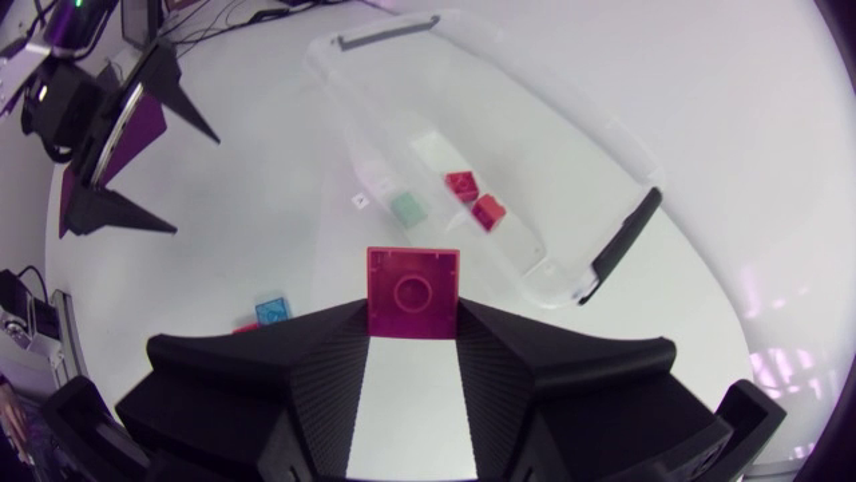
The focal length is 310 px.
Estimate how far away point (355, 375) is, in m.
0.082
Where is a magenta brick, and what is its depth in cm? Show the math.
Location: (412, 297)
Edge pixels: (368, 291), (458, 294)
Span in the image = √((458 - 368)² + (294 - 291)²) = 90 px
True span ≈ 3.0 cm
Depth = focal length × true span / span in the image = 310 × 3.0 / 90 = 10.3 cm
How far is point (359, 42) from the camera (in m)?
0.251
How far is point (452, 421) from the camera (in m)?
0.248
